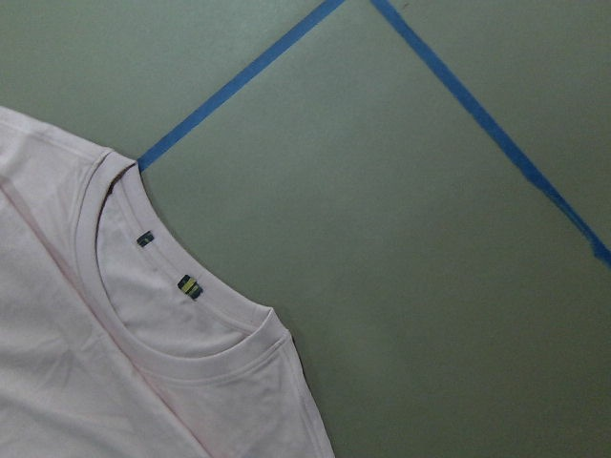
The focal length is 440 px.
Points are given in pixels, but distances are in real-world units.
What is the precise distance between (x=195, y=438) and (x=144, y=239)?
0.151 meters

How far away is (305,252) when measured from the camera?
12.62 inches

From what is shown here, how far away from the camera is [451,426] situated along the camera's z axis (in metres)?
0.304

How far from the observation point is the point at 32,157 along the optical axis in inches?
13.66

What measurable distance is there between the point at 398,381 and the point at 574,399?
4.60 inches

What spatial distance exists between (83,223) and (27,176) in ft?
0.202

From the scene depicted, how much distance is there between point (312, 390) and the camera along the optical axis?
1.033 ft

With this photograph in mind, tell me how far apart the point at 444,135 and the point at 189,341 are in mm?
238

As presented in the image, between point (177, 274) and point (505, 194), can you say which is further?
point (177, 274)

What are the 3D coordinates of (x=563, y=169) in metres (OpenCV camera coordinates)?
(0.177, -0.040, 0.303)

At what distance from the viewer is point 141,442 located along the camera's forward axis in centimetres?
32.4

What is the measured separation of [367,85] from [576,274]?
195mm

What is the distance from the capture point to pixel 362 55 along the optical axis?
323 millimetres

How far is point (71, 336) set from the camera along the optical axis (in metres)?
0.336

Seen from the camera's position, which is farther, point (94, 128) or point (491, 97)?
point (94, 128)

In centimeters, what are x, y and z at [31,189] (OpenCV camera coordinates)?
(-21.6, -3.0, 34.6)

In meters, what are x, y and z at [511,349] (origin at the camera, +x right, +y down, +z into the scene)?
(0.140, 0.084, 0.302)

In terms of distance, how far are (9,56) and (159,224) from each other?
189 millimetres

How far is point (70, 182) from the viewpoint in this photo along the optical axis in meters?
0.342

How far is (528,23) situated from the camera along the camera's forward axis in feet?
1.020
